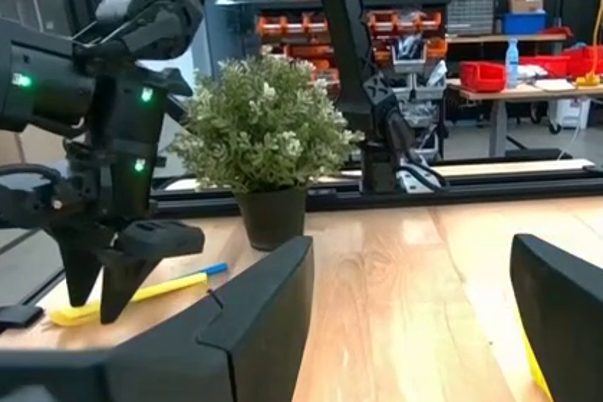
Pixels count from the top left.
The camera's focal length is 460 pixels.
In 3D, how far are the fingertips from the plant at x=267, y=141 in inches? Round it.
14 in
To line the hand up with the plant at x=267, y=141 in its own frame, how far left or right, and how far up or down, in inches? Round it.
left by 4 in, then down by 3 in
